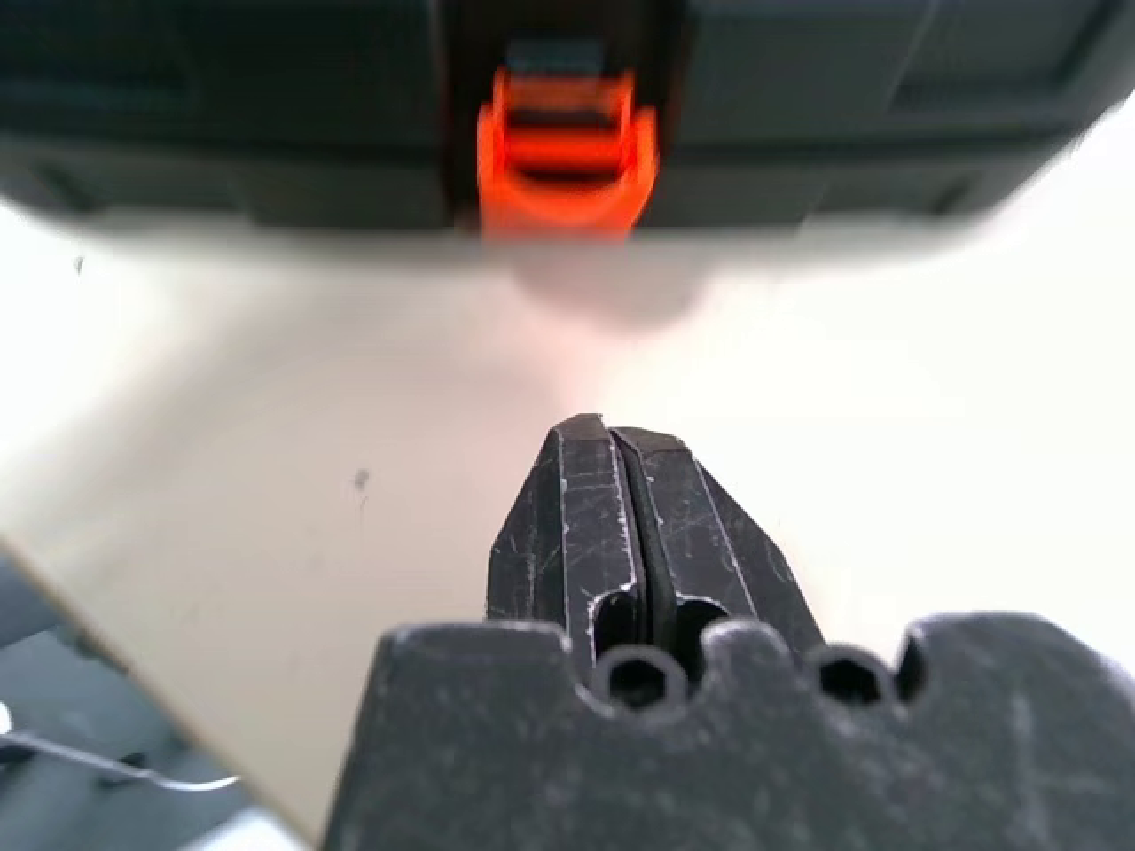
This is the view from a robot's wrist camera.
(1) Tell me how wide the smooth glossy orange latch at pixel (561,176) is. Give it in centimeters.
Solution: 3.1 cm
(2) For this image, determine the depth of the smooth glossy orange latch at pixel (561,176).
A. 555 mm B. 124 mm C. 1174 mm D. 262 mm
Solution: B. 124 mm
